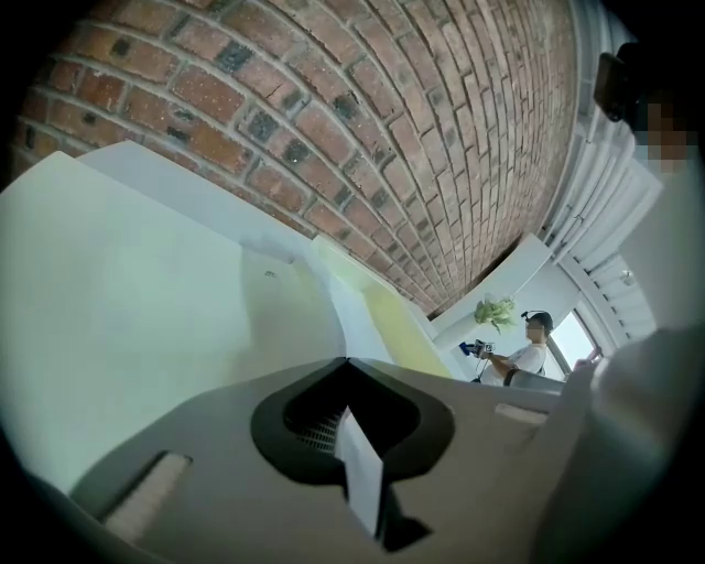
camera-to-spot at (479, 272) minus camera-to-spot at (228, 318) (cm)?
~111.4 cm.
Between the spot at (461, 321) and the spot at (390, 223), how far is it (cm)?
~43.6 cm.
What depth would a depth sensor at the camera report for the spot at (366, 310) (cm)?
~28.5 cm.
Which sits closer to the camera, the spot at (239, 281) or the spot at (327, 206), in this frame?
The spot at (239, 281).
